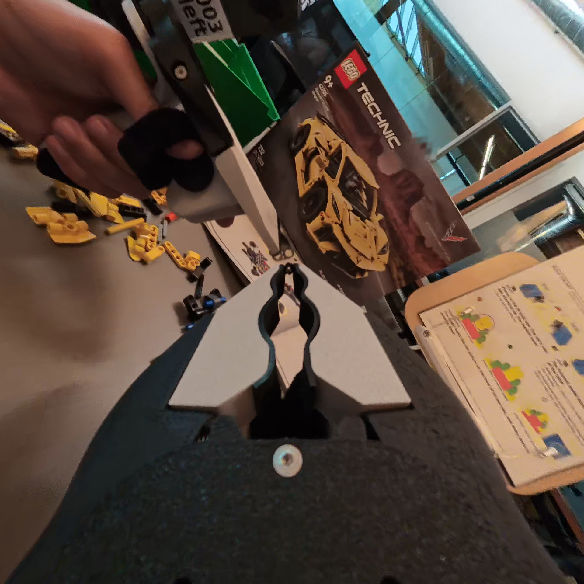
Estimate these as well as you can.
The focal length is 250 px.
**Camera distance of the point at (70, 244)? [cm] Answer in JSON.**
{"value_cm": 18.6}

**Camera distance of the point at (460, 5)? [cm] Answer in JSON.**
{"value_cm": 312.1}

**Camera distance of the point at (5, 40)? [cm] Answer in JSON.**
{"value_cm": 12.4}

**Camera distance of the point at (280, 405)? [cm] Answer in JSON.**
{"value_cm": 24.9}

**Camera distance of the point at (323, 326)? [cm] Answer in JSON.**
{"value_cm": 8.9}

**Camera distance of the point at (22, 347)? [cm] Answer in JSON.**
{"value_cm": 14.2}

